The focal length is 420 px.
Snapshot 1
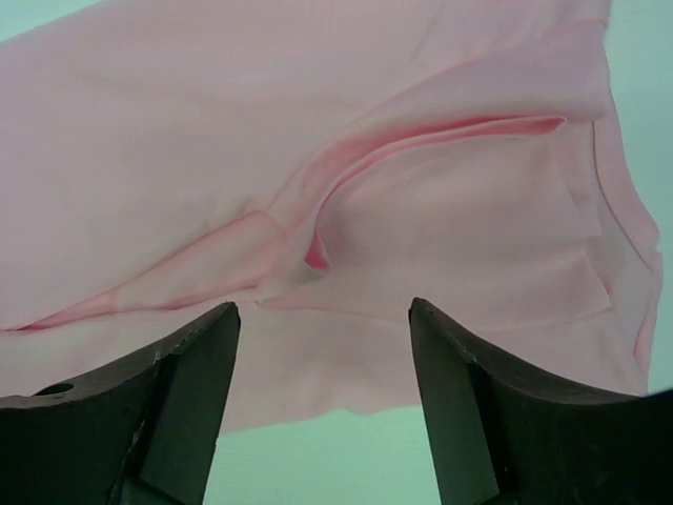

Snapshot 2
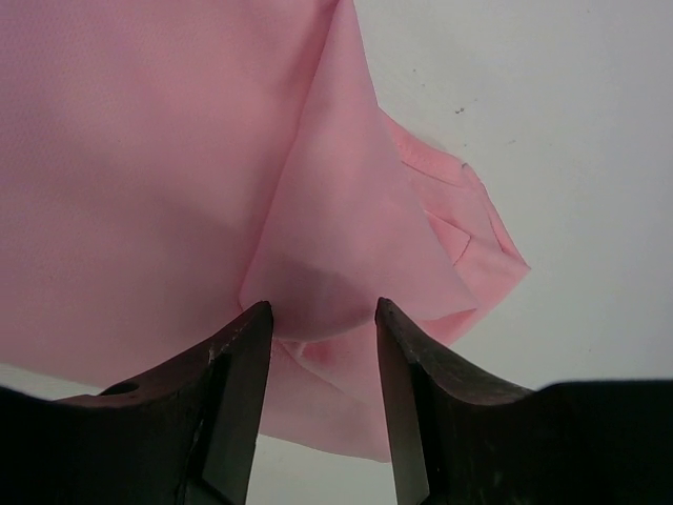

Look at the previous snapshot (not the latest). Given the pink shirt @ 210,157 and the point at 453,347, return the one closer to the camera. The point at 453,347
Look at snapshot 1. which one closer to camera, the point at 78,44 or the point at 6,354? The point at 78,44
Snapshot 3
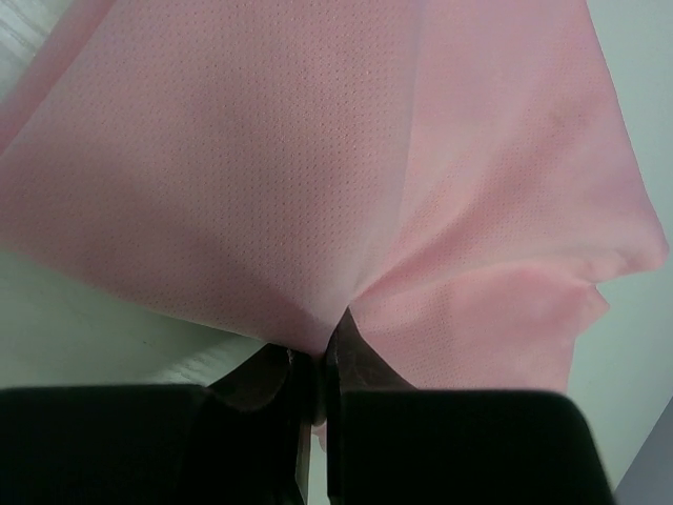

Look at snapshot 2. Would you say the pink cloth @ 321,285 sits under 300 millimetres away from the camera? Yes
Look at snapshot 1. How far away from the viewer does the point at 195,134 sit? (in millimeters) 205 millimetres
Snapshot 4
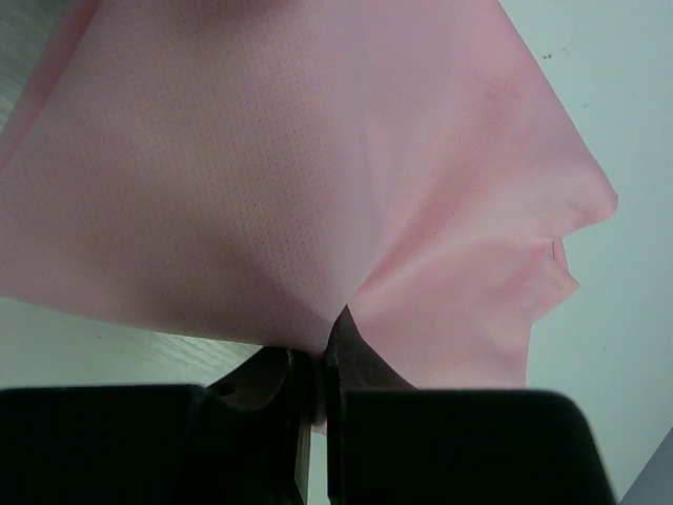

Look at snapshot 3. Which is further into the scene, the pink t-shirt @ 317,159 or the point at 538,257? The point at 538,257
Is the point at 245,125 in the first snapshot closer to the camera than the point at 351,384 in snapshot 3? No
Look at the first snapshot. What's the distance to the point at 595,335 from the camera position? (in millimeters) 224 millimetres
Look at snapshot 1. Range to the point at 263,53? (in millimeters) 197 millimetres
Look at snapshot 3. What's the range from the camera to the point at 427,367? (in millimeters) 175 millimetres
